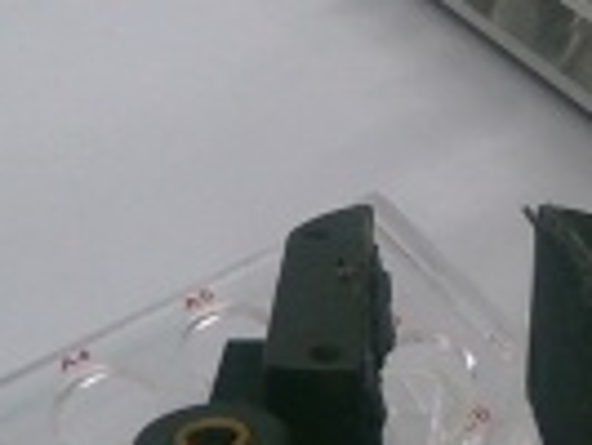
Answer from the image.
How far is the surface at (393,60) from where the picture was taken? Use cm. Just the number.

33.8

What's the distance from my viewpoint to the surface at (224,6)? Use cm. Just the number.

36.3

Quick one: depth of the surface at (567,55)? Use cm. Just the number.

30.8

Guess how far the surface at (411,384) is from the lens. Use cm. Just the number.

16.1

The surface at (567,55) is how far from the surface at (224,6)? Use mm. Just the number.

128

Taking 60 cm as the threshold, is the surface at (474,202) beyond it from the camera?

No.

